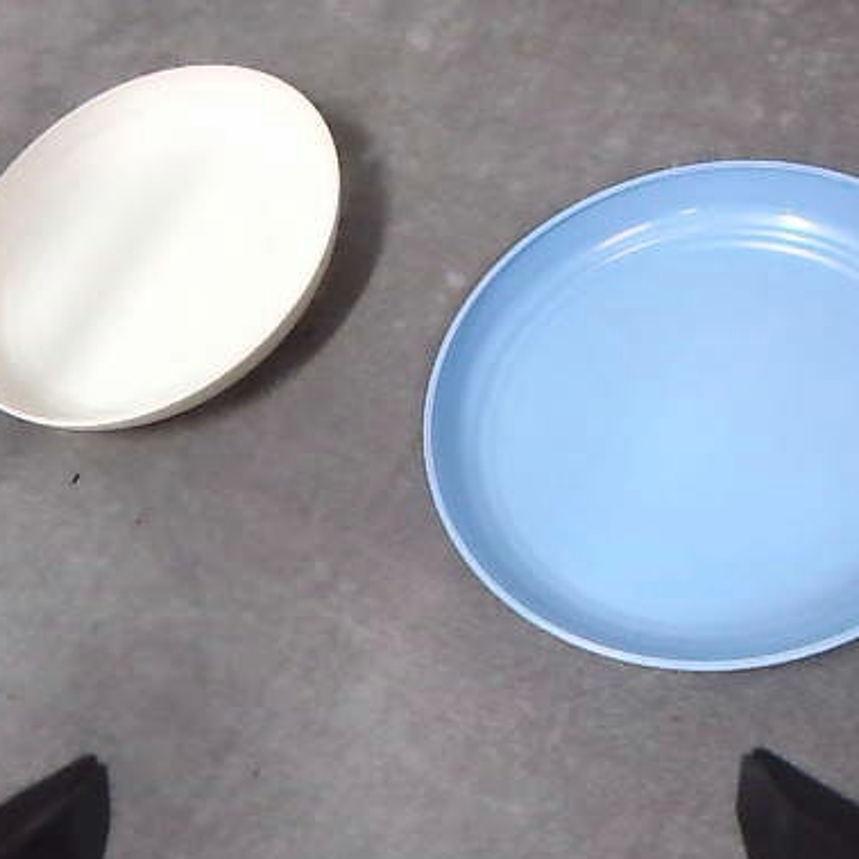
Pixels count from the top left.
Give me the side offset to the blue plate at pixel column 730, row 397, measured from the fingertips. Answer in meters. 0.112 meters right
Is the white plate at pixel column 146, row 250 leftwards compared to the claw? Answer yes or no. yes
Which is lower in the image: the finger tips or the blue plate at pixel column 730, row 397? the finger tips
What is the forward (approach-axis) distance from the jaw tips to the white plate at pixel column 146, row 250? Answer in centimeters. 40.7 centimeters
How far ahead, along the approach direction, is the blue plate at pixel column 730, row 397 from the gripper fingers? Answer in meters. 0.262 meters
